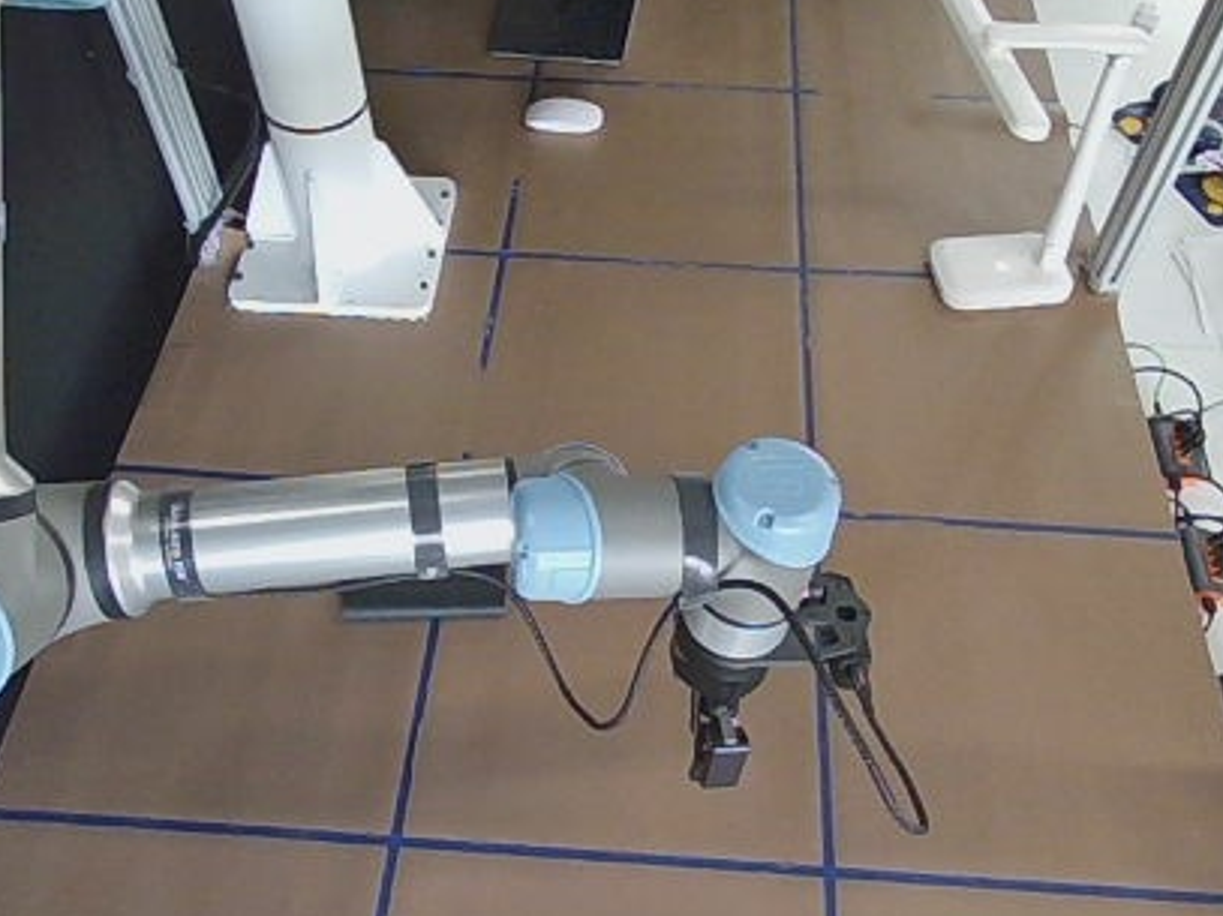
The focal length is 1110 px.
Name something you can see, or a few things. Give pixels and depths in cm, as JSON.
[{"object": "white computer mouse", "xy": [563, 115], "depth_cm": 163.0}, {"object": "black mouse pad", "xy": [419, 596], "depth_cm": 115.1}, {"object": "orange connector block", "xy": [1206, 530], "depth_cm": 129.9}]
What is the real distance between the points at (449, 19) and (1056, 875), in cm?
154.2
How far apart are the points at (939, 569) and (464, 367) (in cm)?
60.7
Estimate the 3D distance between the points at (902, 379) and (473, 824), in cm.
74.2
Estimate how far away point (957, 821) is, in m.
1.03
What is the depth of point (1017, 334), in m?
1.40
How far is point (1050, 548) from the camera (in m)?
1.22
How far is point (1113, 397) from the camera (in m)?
1.34
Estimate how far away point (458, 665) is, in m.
1.12
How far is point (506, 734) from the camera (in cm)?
108.5
